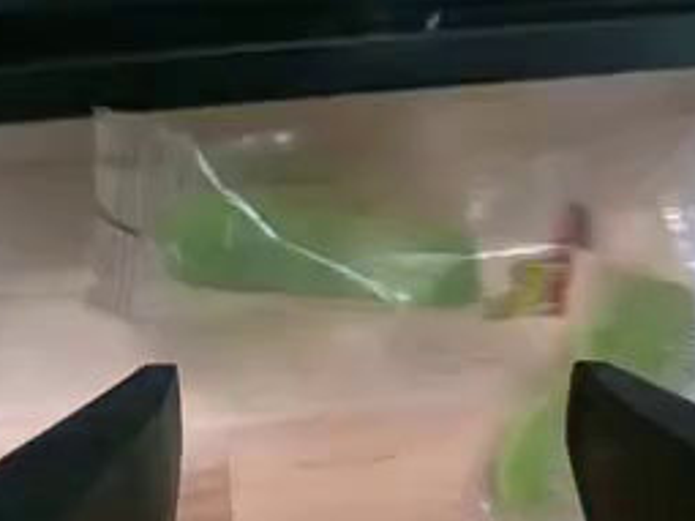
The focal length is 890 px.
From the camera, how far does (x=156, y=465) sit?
0.091 meters

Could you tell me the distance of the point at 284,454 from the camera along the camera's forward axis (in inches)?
5.59

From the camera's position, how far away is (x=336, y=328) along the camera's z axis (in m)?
0.137

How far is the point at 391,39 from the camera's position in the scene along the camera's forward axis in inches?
4.20

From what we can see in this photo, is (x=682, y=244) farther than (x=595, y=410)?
Yes

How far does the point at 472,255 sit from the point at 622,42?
0.039 meters

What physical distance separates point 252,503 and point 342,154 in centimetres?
5.9

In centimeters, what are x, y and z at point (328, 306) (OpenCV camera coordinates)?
(-0.3, 0.7, 13.6)

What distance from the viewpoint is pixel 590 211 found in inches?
5.41

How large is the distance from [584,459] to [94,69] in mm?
73

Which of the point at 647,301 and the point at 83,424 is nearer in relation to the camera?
the point at 83,424

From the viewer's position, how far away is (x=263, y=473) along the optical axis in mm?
142

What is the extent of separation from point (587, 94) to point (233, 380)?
6.9 cm

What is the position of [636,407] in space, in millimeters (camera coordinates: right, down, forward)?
(29, 15, 91)

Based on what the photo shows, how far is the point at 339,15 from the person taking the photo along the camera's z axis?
0.106m

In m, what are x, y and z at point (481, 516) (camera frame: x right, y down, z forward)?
(0.022, 0.043, 0.151)

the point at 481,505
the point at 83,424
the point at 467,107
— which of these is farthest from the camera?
the point at 481,505

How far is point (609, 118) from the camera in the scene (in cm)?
13.3

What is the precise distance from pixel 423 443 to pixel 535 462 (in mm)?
19

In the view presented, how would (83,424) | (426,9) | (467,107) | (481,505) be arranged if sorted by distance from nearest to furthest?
(83,424), (426,9), (467,107), (481,505)

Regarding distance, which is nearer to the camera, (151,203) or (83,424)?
(83,424)

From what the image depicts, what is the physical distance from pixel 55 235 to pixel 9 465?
0.184ft

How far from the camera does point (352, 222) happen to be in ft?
0.430
